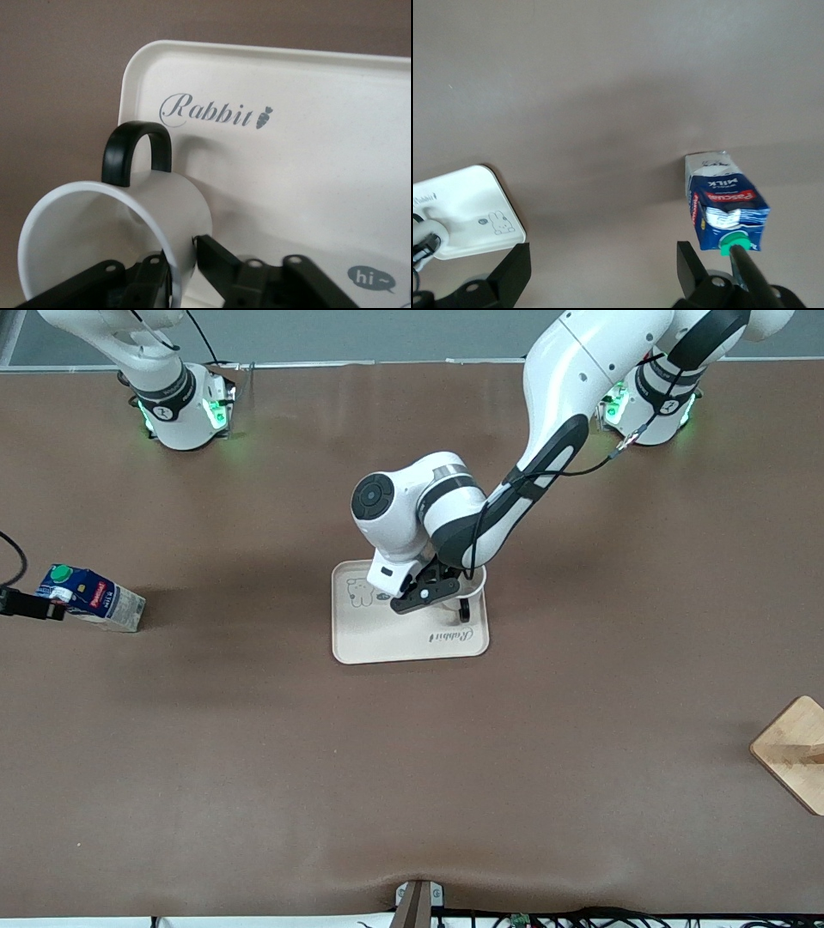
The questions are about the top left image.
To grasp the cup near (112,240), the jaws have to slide left.
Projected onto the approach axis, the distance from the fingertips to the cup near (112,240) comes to 0.8in.
